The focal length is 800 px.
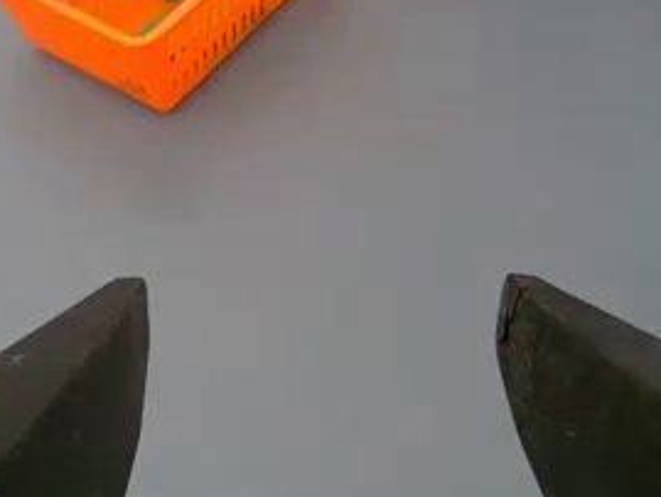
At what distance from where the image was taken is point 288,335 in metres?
0.289

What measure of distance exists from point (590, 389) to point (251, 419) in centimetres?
19.9

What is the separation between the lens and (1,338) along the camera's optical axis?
28.9 cm

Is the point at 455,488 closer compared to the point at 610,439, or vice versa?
the point at 610,439

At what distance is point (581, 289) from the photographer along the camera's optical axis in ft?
0.978

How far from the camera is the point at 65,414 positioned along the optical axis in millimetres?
74

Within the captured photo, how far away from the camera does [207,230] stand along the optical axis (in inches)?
12.35

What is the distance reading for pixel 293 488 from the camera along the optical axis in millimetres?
260

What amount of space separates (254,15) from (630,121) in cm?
16.8

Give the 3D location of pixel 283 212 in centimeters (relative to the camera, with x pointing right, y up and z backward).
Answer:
(-1.9, 1.4, -31.8)

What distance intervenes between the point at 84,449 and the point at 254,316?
0.703 ft

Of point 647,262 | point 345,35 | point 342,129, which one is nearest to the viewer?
point 647,262

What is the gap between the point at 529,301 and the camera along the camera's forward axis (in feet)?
0.326

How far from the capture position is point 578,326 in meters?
0.091

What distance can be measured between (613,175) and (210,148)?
0.163 meters

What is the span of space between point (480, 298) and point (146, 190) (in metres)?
0.139

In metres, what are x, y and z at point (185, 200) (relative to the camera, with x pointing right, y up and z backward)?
(-0.060, 0.020, -0.321)

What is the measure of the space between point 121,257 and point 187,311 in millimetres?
37

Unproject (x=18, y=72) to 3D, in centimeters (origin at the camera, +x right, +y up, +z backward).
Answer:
(-15.0, 8.4, -36.3)

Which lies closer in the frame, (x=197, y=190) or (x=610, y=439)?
(x=610, y=439)

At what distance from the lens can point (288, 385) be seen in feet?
0.916

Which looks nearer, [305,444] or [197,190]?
[305,444]

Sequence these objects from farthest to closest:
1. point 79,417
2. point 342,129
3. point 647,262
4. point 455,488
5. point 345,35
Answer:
point 345,35
point 342,129
point 647,262
point 455,488
point 79,417
